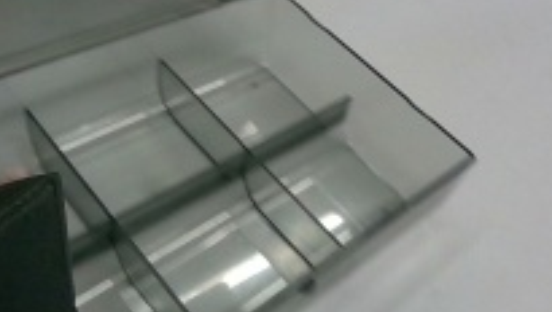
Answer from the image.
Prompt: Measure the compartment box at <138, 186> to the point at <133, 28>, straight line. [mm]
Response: The distance is about 62 mm.

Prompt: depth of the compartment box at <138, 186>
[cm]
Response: It's roughly 23 cm from the lens.

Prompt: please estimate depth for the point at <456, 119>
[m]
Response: I'd estimate 0.30 m.

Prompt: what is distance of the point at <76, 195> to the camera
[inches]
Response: 8 in or so.

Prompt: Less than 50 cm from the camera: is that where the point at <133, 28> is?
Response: Yes.

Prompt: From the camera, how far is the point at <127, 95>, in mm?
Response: Estimated at 255 mm.

